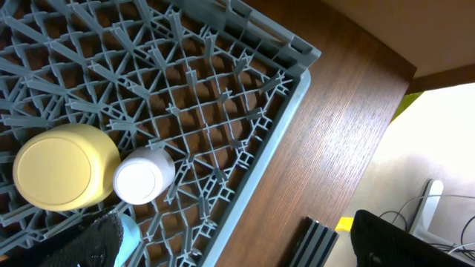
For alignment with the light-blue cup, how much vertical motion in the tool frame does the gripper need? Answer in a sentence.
In the gripper's frame, the light-blue cup sits relative to its pointing line, up or down, at 0.204 m down.

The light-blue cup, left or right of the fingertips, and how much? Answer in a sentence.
The left/right gap between the gripper fingers and the light-blue cup measures 0.147 m to the left.

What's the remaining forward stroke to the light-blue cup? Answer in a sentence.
Along the tool axis, the light-blue cup sits beyond the tool tip by 0.169 m.

